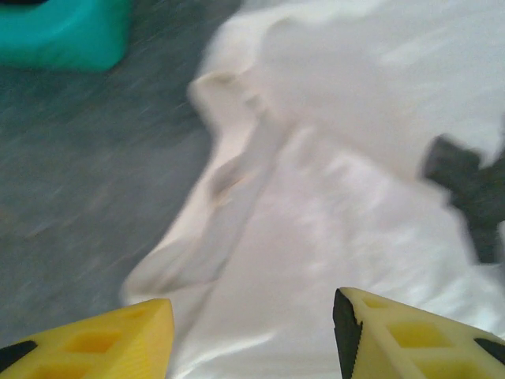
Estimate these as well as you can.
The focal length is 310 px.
To reach the cloth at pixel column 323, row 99, how far do I go left or right, up or down, forward or back?
A: left 0.052 m / up 0.033 m / forward 0.166 m B: left 0.052 m / down 0.033 m / forward 0.166 m C: right 0.052 m / down 0.033 m / forward 0.166 m D: right 0.052 m / up 0.033 m / forward 0.166 m
Answer:
D: right 0.052 m / up 0.033 m / forward 0.166 m
